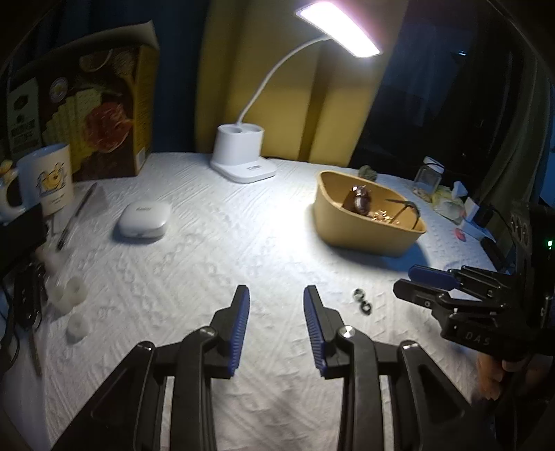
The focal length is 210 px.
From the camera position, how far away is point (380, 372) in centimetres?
6.3

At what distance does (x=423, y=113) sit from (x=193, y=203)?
100.4cm

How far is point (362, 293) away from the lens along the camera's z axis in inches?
8.36

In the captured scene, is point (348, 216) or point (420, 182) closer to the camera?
point (348, 216)

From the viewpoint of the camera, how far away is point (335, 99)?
36.4 centimetres

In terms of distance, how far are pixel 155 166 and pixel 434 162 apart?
0.645 m

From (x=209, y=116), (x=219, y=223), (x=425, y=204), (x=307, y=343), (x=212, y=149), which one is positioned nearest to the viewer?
(x=307, y=343)

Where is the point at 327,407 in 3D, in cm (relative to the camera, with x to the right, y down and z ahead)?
(4.0, 12.9, 11.9)

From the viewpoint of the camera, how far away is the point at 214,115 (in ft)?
1.214

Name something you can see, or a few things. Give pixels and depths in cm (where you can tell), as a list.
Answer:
- pen [75, 215]
- yellow printed carton [97, 104]
- white rounded case [144, 220]: 19.1 cm
- cartoon-printed white mug [47, 177]
- white textured tablecloth [215, 243]: 22.1 cm
- white desk lamp [241, 153]: 34.1 cm

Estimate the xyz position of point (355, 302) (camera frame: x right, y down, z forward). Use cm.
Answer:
(8.4, 6.8, 20.2)

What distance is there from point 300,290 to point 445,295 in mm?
135

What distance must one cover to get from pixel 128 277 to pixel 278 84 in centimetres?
39.1

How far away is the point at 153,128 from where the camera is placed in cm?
34.0

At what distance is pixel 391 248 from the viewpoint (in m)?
0.253

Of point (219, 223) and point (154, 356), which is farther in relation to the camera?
point (219, 223)

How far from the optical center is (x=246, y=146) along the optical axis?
0.338 meters

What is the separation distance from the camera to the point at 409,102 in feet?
1.994
